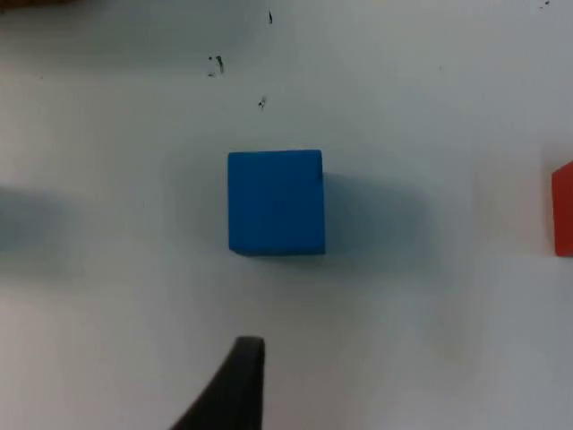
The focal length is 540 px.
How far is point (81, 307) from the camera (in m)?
0.33
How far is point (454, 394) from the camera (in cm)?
30.0
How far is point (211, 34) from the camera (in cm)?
34.5
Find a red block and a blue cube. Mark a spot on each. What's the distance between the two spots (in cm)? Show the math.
Red block: pixel (564, 209), depth ≈ 29.4 cm
Blue cube: pixel (276, 202), depth ≈ 27.2 cm
Gap across the image ≈ 15.4 cm
Depth gap = 29.4 - 27.2 = 2.2 cm
Distance = √(gap across the image² + depth gap²) = √(15.4² + 2.2²) = 15.6 cm
